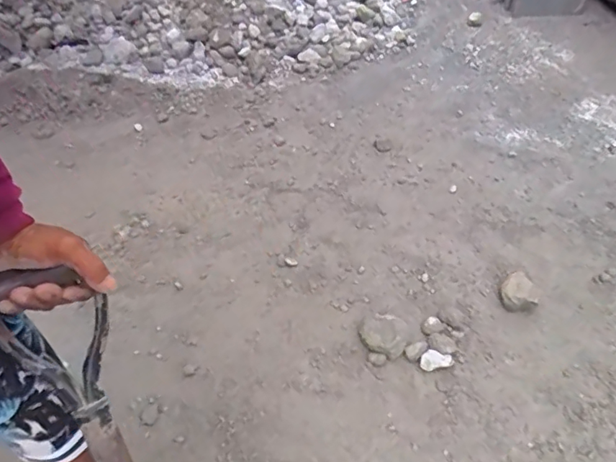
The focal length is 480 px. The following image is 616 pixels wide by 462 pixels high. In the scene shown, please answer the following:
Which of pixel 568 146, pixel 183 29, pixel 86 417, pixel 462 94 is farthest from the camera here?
pixel 183 29

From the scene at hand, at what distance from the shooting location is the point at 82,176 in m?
1.899

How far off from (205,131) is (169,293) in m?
0.898

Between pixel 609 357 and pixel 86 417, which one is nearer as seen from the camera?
pixel 86 417

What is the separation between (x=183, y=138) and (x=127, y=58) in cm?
59.6

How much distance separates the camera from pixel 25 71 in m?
2.265

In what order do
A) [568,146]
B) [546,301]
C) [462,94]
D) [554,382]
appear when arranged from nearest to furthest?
[554,382] < [546,301] < [568,146] < [462,94]

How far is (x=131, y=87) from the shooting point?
2.198 metres

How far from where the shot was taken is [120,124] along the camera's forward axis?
6.962 feet

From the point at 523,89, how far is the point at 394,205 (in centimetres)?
115.3

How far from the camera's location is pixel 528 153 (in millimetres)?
1829

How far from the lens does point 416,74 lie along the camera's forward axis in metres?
2.400

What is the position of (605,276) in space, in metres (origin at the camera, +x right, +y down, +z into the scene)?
(0.873, 0.134, 1.402)

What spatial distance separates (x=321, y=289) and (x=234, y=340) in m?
0.291

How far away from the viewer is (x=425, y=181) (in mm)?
1730

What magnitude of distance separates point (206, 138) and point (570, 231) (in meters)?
1.419

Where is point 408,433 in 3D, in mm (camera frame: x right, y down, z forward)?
(227, 458, 1084)

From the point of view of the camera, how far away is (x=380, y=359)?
3.897 ft

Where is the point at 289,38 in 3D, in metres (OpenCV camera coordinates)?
(-0.096, -1.007, 2.497)

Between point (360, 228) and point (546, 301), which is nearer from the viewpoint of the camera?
point (546, 301)

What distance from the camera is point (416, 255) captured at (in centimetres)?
146.4

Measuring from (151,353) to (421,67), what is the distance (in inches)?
77.03

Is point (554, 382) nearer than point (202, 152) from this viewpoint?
Yes
